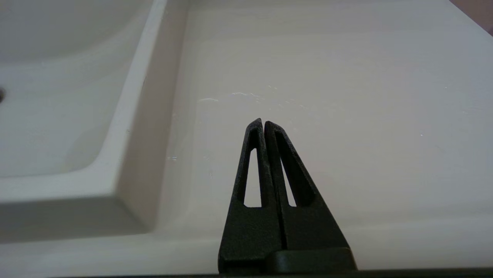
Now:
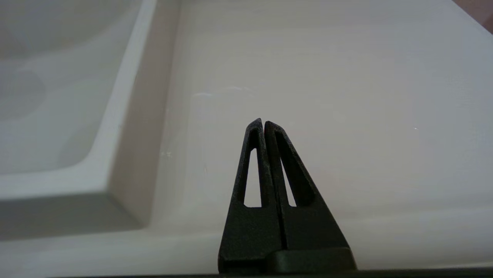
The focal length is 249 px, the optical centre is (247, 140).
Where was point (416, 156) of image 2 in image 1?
[418, 162]
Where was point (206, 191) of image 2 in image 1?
[210, 195]
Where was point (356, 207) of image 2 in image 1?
[358, 212]
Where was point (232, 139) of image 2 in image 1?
[235, 144]
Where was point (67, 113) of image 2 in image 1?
[75, 117]
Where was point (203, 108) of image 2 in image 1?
[207, 114]
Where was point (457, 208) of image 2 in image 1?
[460, 215]
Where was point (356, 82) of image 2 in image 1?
[359, 88]
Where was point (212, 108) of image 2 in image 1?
[216, 114]
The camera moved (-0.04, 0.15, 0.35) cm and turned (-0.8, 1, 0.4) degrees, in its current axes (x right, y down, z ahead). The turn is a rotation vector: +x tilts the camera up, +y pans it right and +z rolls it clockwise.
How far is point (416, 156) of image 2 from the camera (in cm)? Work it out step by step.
Same point in image 1: (418, 162)
Lens distortion: small
Corrected for the turn = (418, 162) rotated by (0.8, -1, -0.4) degrees = (412, 157)
Parallax in x = 412 − 416 = -4 px, too small to triangulate
Depth ≈ 20.6 cm
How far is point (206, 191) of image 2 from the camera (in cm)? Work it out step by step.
Same point in image 1: (210, 195)
Lens distortion: small
Corrected for the turn = (210, 195) rotated by (0.8, -1, -0.4) degrees = (206, 192)
Parallax in y = 192 − 191 = 1 px, too small to triangulate
Depth ≈ 19.6 cm
